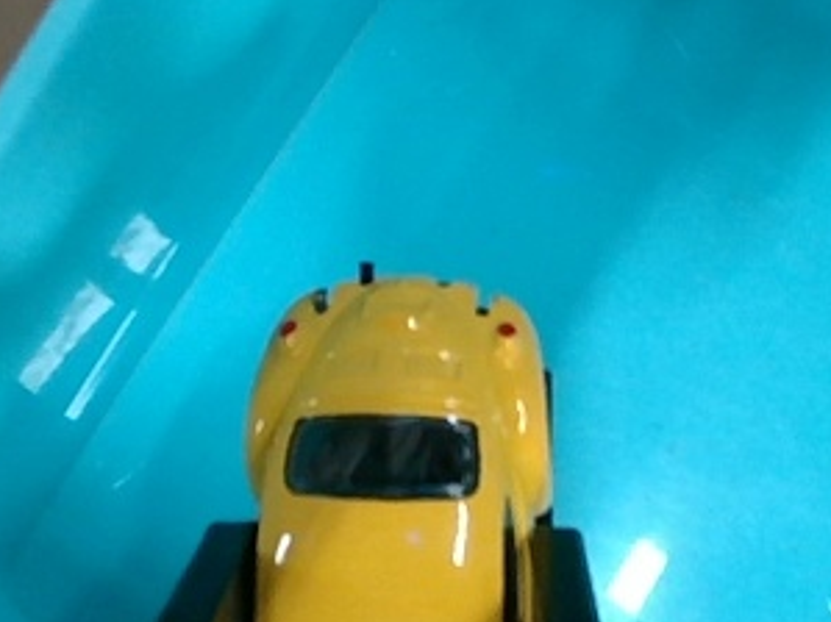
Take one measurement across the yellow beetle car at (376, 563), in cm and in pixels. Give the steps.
Physical size ≈ 3.5 cm
Edges: (257, 563), (529, 563)
Apparent size = 529 − 257 = 272 px
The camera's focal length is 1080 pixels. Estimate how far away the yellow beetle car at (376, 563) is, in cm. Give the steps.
Distance from the camera = focal length × physical size ÷ apparent size = 1080 × 3.5 ÷ 272 = 13.9 cm
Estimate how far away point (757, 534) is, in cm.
22.3
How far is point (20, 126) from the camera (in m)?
0.106
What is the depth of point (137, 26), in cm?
11.7
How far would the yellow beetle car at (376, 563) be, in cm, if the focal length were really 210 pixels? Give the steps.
Distance from the camera = focal length × physical size ÷ apparent size = 210 × 3.5 ÷ 272 = 2.7 cm
